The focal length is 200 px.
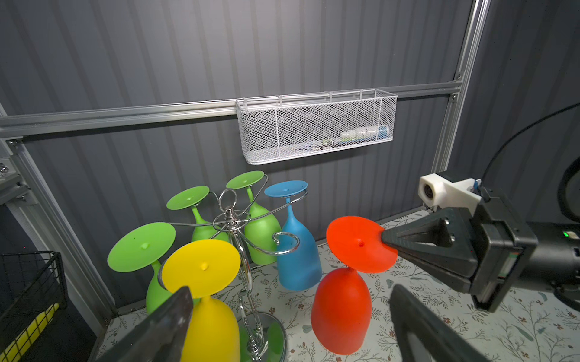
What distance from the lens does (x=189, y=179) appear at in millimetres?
523

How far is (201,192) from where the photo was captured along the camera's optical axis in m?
0.383

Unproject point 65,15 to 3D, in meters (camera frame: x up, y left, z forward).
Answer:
(0.270, 0.391, 0.352)

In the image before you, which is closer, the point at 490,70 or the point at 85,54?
the point at 85,54

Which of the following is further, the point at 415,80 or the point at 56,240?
the point at 415,80

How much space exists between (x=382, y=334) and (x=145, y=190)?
63.9cm

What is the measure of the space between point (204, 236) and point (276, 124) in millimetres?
251

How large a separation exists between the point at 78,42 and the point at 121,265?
1.307 feet

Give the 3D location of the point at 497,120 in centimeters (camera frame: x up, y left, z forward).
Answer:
(18.2, -65.8, 64.5)

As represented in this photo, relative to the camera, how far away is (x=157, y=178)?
1.622ft

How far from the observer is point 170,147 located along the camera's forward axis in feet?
1.578

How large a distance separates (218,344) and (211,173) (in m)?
0.382

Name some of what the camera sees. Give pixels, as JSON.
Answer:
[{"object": "blue glass", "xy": [298, 250]}]

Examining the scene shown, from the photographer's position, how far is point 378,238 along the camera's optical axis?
22.8cm

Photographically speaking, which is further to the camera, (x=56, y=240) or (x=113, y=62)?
(x=56, y=240)

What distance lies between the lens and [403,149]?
752 millimetres

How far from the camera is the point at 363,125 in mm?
501

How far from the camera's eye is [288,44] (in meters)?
0.488
